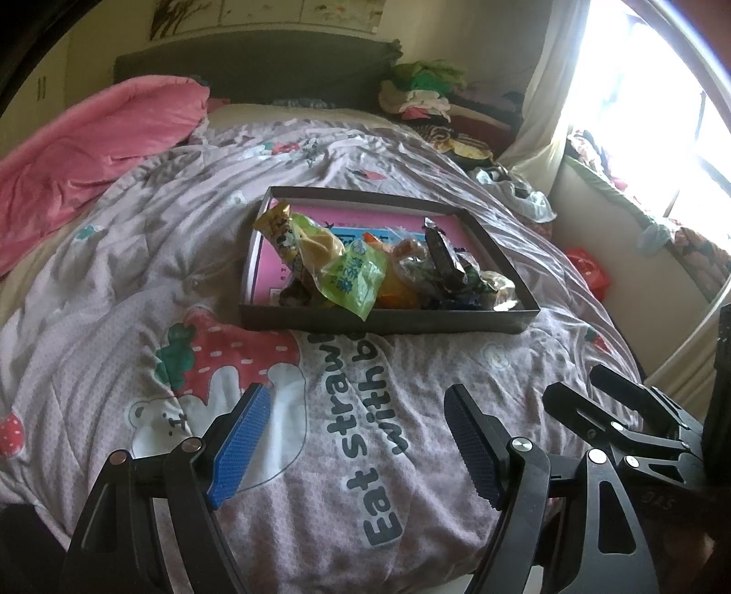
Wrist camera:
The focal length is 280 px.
The shallow dark box seen at <388, 321> appears at a camera distance of 23.0cm.
The green packet seen at <355, 278> lies at a distance from the shallow dark box seen at <388, 321> of about 4.6cm.
As far as I can tell, the green packet seen at <355, 278> is 21.3cm from the camera.
The spot at pixel <297, 94> has a depth from the camera of 147.2cm.
The distance from the camera to the spot at pixel <134, 270> is 23.0cm.
